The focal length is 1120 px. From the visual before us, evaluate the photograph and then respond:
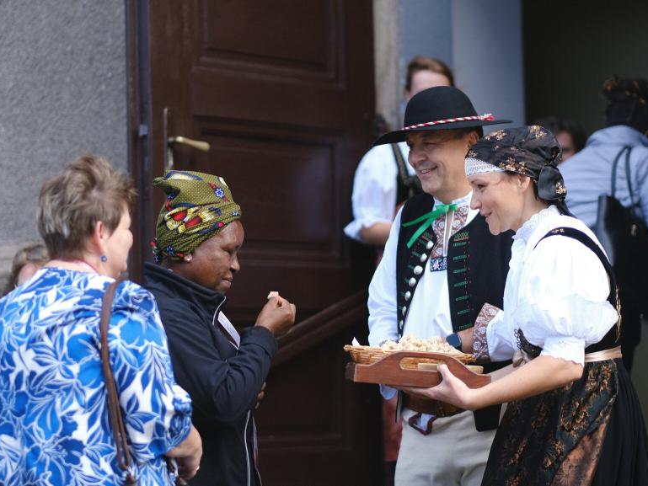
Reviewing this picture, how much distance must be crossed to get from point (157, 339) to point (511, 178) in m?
1.05

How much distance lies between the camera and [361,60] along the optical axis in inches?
197

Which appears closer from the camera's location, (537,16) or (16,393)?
(16,393)

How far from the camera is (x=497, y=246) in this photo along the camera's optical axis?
3.46 meters

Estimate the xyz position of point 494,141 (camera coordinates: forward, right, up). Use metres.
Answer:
(2.95, 0.45, 0.27)

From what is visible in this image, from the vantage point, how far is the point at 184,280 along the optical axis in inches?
115

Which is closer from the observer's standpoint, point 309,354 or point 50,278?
point 50,278

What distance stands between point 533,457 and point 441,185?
41.9 inches

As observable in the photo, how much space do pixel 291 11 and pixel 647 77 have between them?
3.29 m

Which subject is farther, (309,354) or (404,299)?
(309,354)

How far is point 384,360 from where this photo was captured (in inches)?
114

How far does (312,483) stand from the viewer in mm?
4594

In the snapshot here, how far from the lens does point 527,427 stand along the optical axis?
285 centimetres

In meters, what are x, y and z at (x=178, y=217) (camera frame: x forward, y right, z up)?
(2.97, -0.39, 0.07)

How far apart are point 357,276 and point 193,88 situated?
3.56 feet

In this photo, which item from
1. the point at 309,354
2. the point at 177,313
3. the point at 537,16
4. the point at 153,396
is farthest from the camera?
the point at 537,16

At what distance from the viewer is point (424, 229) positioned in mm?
3597

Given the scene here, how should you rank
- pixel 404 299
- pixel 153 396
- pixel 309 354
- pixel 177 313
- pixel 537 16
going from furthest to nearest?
pixel 537 16
pixel 309 354
pixel 404 299
pixel 177 313
pixel 153 396

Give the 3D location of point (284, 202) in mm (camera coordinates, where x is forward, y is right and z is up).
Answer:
(4697, -166, 169)

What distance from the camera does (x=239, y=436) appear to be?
2.96m

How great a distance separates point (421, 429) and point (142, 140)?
1.67m

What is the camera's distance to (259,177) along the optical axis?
15.2 feet

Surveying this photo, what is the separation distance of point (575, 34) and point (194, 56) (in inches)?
152
